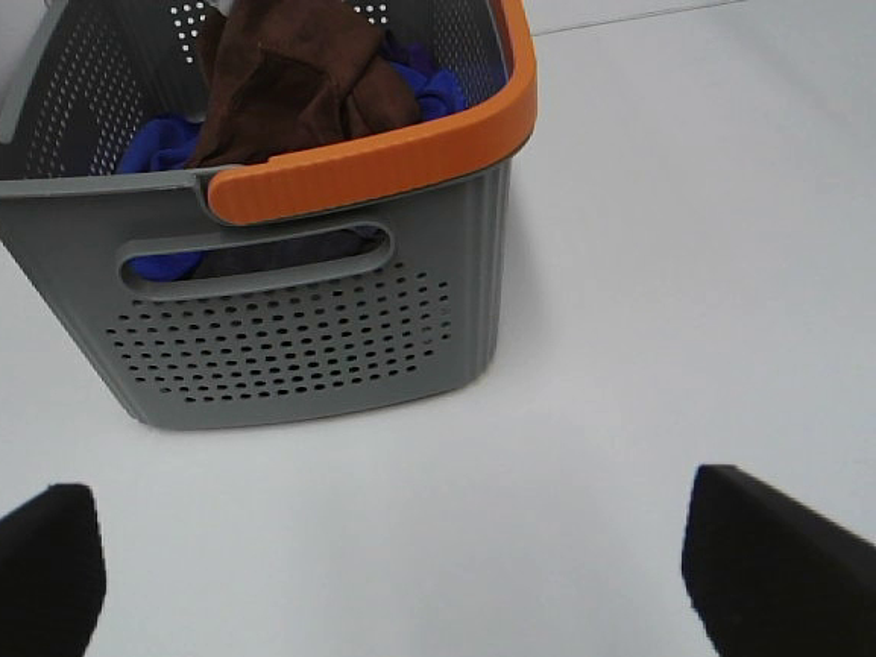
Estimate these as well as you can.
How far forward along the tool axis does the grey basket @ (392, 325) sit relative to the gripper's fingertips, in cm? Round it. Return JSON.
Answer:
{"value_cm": 25}
